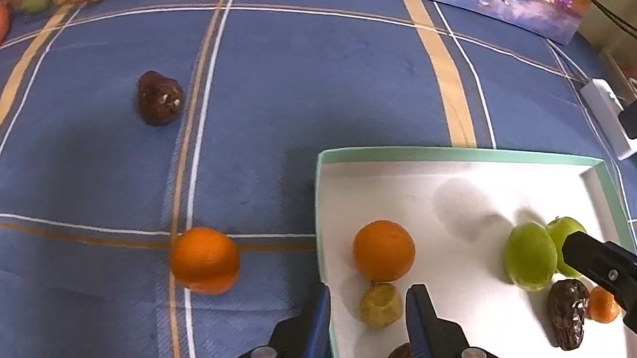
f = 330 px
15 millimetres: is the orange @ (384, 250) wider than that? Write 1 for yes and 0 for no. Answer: 1
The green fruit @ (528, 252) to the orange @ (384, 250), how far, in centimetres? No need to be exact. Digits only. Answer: 10
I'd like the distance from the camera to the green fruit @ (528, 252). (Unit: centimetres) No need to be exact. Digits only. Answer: 19
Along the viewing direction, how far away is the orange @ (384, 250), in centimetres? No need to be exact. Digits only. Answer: 17
